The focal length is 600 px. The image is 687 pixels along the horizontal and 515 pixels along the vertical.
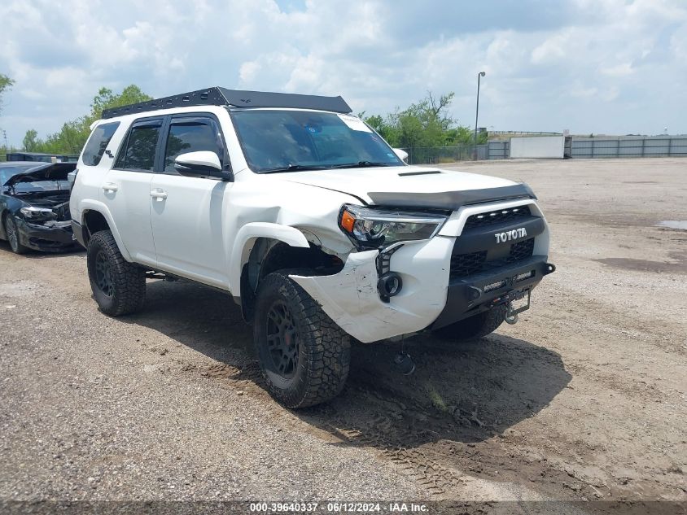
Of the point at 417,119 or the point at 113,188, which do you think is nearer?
the point at 113,188

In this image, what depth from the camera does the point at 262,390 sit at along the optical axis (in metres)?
4.52

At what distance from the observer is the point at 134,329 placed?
610 cm

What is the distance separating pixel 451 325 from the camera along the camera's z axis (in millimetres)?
5333

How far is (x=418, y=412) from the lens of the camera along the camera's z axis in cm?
412

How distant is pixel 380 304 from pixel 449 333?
2120mm

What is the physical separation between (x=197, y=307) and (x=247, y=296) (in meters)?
2.55

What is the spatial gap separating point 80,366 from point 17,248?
23.5 feet

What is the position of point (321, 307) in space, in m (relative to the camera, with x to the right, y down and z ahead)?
(-0.14, 0.33, 3.85)

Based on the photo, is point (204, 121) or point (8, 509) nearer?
point (8, 509)

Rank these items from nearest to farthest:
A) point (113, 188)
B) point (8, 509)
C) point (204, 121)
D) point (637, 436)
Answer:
point (8, 509)
point (637, 436)
point (204, 121)
point (113, 188)

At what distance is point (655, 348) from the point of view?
518 centimetres

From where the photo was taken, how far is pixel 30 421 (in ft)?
13.2

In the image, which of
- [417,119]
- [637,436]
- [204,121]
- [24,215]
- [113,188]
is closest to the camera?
[637,436]

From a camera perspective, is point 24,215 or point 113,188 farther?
point 24,215

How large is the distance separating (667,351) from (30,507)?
487 cm

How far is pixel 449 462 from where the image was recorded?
3.47 meters

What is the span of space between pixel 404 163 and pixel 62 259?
742cm

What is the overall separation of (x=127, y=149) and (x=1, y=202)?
6.75 m

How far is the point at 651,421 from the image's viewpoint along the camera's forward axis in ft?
12.8

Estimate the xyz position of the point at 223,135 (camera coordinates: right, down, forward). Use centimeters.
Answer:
(-96, -98, 478)

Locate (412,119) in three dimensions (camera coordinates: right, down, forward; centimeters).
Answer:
(746, -1501, 6457)

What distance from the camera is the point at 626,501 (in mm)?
3095
